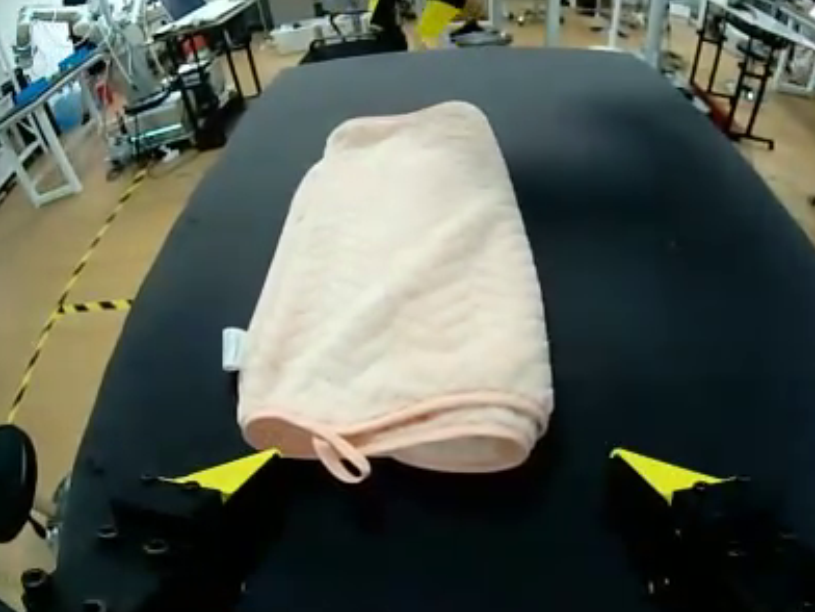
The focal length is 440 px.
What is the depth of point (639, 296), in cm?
31.2
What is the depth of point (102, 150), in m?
2.205
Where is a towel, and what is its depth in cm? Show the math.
Location: (398, 294)
Edges: (254, 313), (537, 278)
Size in pixels = sqrt((537 - 254)^2 + (313 - 278)^2) = 285 px
True size ≈ 19.0 cm
Depth = focal length * true size / size in pixels = 440 * 19.0 / 285 = 29.3 cm
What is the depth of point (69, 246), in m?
1.565
